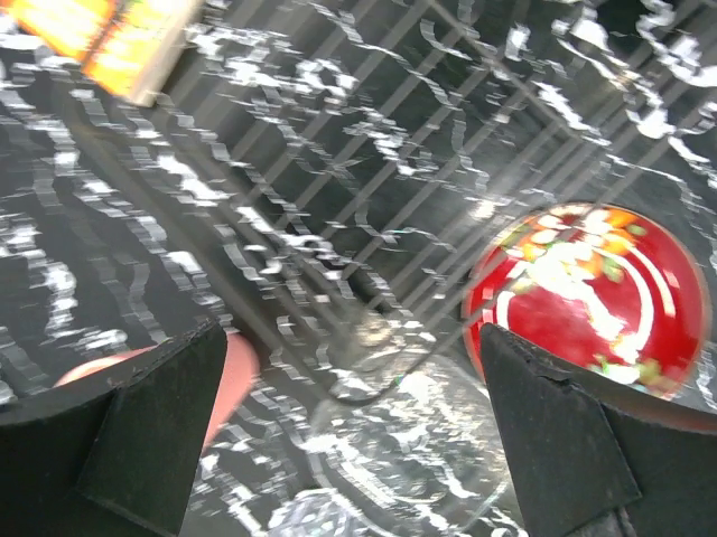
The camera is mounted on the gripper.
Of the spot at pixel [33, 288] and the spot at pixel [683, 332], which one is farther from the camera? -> the spot at pixel [33, 288]
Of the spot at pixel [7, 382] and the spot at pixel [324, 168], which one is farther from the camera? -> the spot at pixel [7, 382]
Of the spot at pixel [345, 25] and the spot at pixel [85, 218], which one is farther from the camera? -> the spot at pixel [85, 218]
